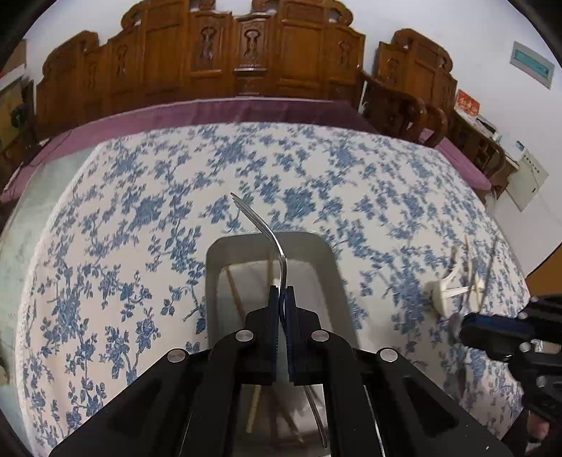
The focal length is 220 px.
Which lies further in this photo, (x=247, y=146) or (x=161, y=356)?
(x=247, y=146)

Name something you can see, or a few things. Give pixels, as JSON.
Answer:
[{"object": "metal fork", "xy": [262, 227]}, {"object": "grey tray", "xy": [214, 281]}]

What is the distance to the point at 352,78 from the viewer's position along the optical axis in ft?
3.128

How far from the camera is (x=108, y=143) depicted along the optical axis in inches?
15.86

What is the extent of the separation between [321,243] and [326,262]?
0.021 metres

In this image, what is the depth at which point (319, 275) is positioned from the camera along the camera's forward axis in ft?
0.810

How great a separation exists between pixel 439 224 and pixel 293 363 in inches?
16.37

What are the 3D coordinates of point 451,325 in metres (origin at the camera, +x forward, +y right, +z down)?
(0.218, 0.244, 0.135)

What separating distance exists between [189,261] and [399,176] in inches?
17.31

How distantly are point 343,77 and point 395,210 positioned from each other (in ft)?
3.280

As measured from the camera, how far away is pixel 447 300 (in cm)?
24.4

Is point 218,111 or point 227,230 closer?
point 227,230

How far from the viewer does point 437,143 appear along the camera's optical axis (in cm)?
66.4

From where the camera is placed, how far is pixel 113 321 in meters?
0.180

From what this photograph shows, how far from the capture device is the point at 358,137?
1.702 feet

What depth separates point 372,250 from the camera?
0.286m

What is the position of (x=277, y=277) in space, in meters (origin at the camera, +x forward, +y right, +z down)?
(0.243, -0.004, 0.054)

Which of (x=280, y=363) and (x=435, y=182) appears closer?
(x=280, y=363)
